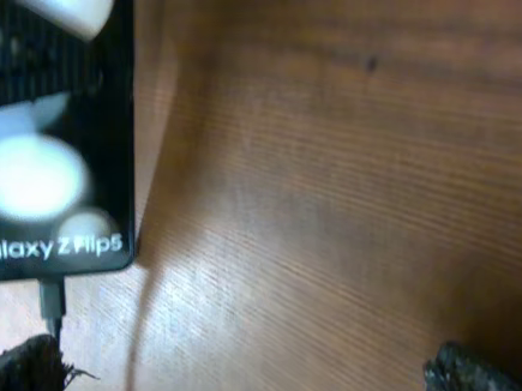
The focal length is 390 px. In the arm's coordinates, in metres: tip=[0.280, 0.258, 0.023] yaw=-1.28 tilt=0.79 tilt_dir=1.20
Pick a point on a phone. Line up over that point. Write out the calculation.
Phone: pixel (31, 160)
Where the gripper would land: (322, 327)
Offset right in the image ~ -0.097 m
Offset up in the image ~ 0.055 m
Image right, in the arm's axes = (cos(yaw), sin(yaw)) = (cos(-1.28), sin(-1.28)) = (0.287, -0.958)
Image up, in the arm's axes = (-sin(yaw), cos(yaw)) = (0.958, 0.287)
Move = offset right * image right + offset up * image up = -0.097 * (0.287, -0.958) + 0.055 * (0.958, 0.287) = (0.025, 0.109) m
New position = tip + move = (0.280, 0.258) + (0.025, 0.109) = (0.305, 0.367) m
Distance to move = sqrt(0.025**2 + 0.109**2) = 0.112 m
Lined up already (within 0.02 m)? 0.112 >= 0.02, so no
